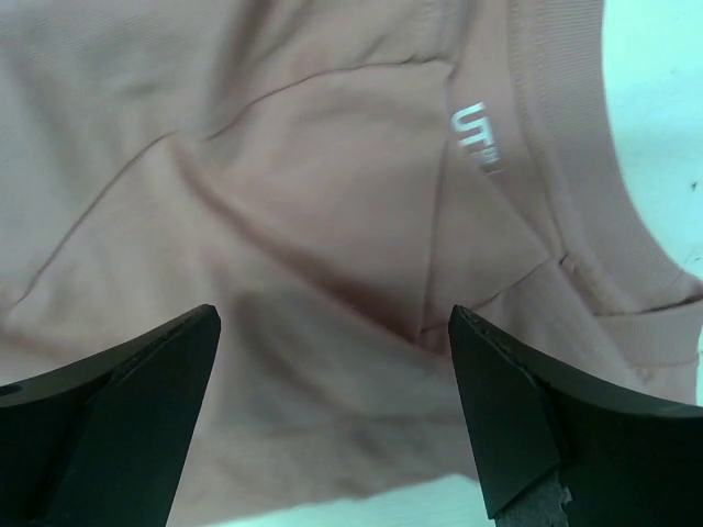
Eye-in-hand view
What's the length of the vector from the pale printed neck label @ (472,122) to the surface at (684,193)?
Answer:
Best guess: 7.6 centimetres.
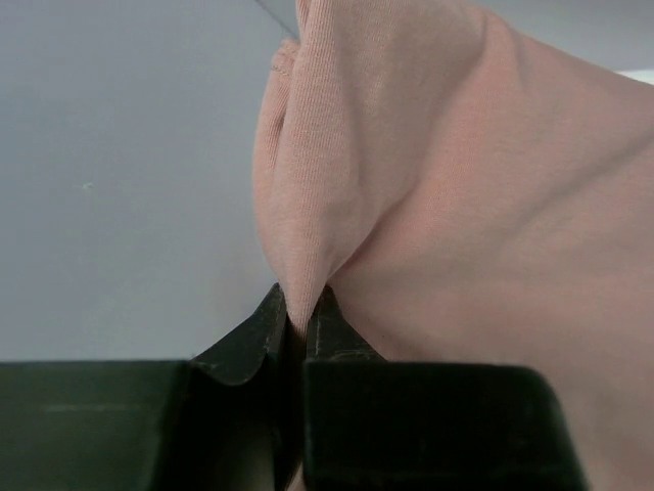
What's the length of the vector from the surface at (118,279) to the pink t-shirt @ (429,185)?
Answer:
Best guess: 21.9 centimetres.
